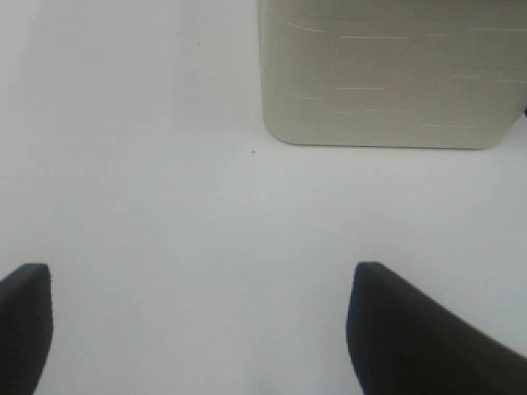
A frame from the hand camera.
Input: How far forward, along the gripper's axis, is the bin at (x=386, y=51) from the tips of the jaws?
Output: 273 millimetres along the approach axis.
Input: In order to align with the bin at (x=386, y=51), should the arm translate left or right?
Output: Looks like right.
